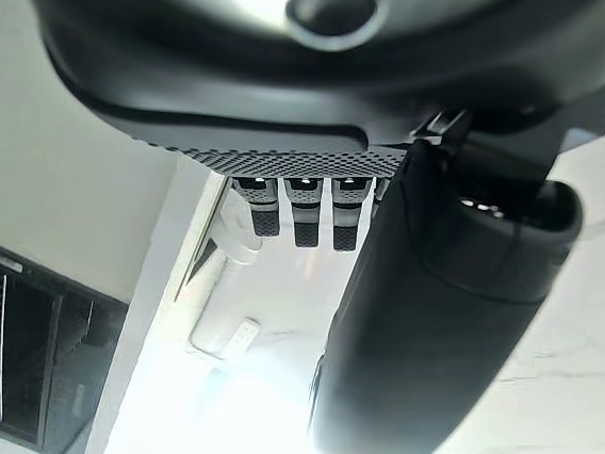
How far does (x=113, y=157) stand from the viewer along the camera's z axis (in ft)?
1.495

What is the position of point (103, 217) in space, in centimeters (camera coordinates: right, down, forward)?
(-28.9, -1.3, 50.2)

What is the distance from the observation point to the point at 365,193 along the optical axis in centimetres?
15.2

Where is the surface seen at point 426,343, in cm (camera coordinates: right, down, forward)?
(3.1, 2.9, 7.8)

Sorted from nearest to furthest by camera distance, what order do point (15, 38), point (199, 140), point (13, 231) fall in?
point (199, 140)
point (15, 38)
point (13, 231)

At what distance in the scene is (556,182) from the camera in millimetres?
65

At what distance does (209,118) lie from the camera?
7.2 centimetres

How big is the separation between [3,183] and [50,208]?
67mm

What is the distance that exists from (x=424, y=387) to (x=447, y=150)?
60mm

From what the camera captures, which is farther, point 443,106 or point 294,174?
point 294,174

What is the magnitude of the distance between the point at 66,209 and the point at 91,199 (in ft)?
0.153

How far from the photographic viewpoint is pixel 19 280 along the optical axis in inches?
22.68

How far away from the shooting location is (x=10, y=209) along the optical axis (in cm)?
51.5

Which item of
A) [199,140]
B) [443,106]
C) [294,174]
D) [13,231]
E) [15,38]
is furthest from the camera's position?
[13,231]

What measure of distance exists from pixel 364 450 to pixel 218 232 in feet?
1.866

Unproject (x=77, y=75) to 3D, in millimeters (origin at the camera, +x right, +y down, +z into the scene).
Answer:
(-42, -29, 66)

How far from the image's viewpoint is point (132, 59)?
6.0 centimetres

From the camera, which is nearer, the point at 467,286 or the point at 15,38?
the point at 467,286

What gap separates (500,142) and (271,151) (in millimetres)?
50

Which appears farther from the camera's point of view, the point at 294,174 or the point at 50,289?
the point at 50,289

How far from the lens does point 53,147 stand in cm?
46.2

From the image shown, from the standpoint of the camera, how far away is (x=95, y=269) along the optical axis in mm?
548
